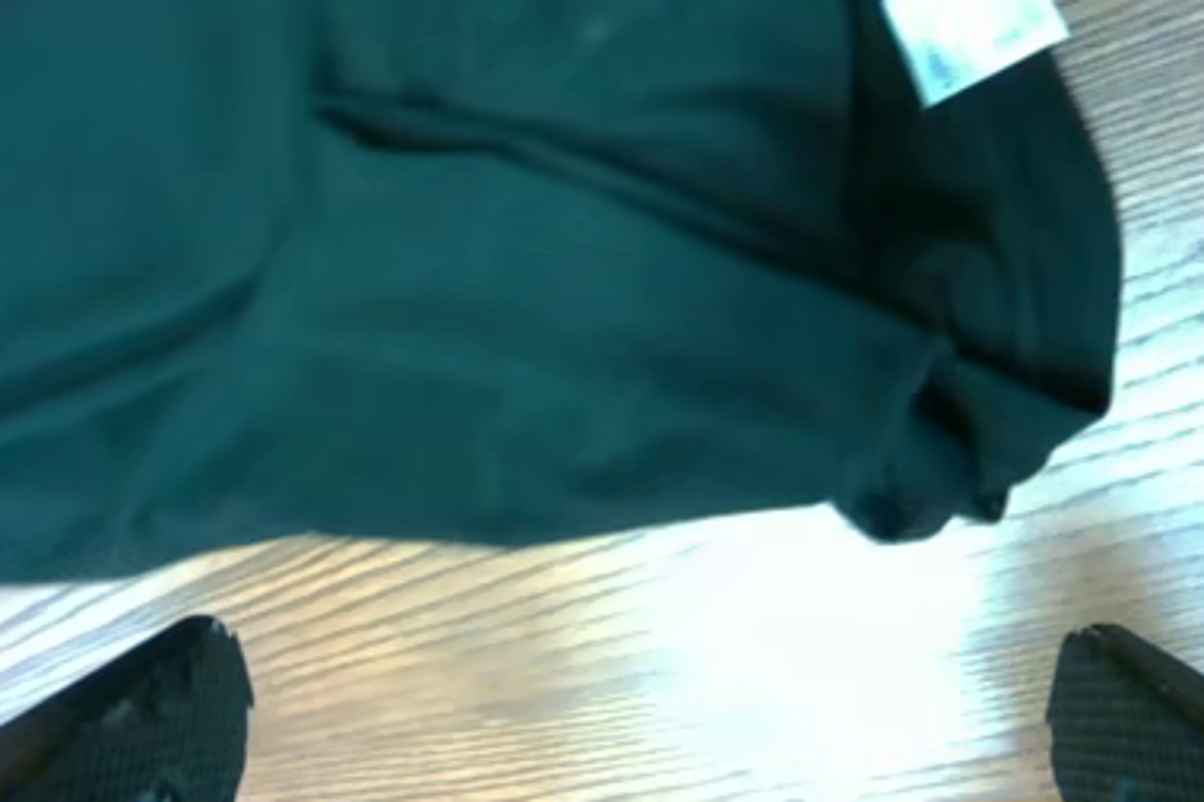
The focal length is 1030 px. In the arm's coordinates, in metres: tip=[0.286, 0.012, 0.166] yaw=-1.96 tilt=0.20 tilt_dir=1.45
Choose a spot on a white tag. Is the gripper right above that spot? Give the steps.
White tag: at (977, 20)
Spot straight below the gripper: (781, 141)
Error right in the picture ≈ 0.040 m
Error up in the picture ≈ 0.025 m
Picture right, in the arm's axes = (cos(yaw), sin(yaw)) = (cos(-1.96), sin(-1.96)) = (-0.379, -0.925)
Picture up, in the arm's axes = (-sin(yaw), cos(yaw)) = (0.925, -0.379)
Move = error right × picture right + error up × picture up = 0.040 × (-0.379, -0.925) + 0.025 × (0.925, -0.379) = (0.008, -0.046) m
Target = tip + move = (0.286, 0.012) + (0.008, -0.046) = (0.294, -0.034) m
Length of the move = √(0.008² + (-0.046)²) = 0.047 m
Lined up (within 0.02 m)? 0.047 ≥ 0.02, so no
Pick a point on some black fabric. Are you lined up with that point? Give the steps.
Black fabric: at (407, 210)
Spot straight below the gripper: (781, 141)
Error right in the picture ≈ -0.090 m
Error up in the picture ≈ -0.022 m
Picture right, in the arm's axes = (cos(yaw), sin(yaw)) = (cos(-1.96), sin(-1.96)) = (-0.379, -0.925)
Picture up, in the arm's axes = (-sin(yaw), cos(yaw)) = (0.925, -0.379)
Move = error right × picture right + error up × picture up = -0.090 × (-0.379, -0.925) + (-0.022) × (0.925, -0.379) = (0.014, 0.092) m
Target = tip + move = (0.286, 0.012) + (0.014, 0.092) = (0.300, 0.104) m
Length of the move = √(0.014² + 0.092²) = 0.093 m
Lined up (within 0.02 m)? 0.093 ≥ 0.02, so no
